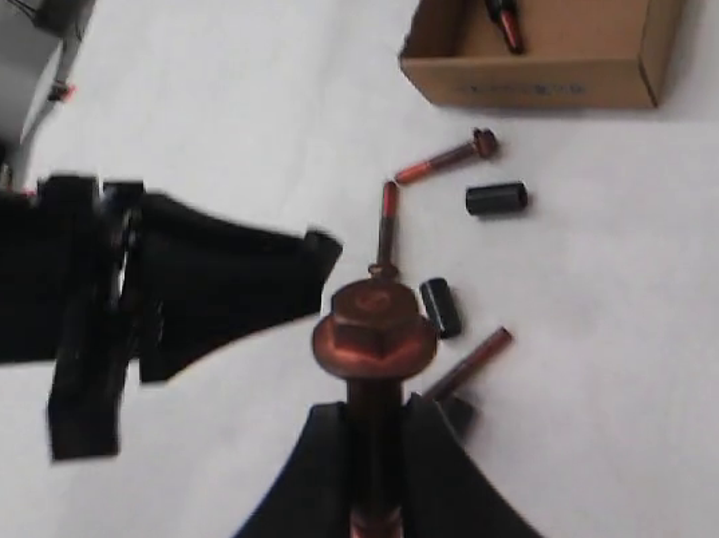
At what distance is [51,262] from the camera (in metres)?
0.221

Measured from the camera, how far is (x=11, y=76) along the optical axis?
18.4 cm

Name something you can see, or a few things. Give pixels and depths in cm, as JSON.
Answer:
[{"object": "copper bolt", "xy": [375, 333], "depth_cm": 9.1}, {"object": "box", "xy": [538, 79], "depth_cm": 35.0}]

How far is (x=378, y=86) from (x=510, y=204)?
0.149 meters

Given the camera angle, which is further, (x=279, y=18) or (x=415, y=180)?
(x=279, y=18)

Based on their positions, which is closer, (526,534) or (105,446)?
(526,534)

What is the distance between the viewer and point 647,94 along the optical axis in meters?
0.333

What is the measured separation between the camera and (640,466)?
12.15 inches

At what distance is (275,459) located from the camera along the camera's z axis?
42.1cm

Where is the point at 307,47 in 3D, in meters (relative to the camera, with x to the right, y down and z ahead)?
(-0.041, -0.173, 0.511)

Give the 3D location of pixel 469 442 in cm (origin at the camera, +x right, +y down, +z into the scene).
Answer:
(5.8, 9.2, 35.6)

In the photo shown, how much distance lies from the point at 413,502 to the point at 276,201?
41.0 cm

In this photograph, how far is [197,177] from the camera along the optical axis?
0.539 meters

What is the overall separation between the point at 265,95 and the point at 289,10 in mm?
77

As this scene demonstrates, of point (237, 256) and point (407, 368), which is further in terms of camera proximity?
point (237, 256)

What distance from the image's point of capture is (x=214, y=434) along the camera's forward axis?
1.491ft

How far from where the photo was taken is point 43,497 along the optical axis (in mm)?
534
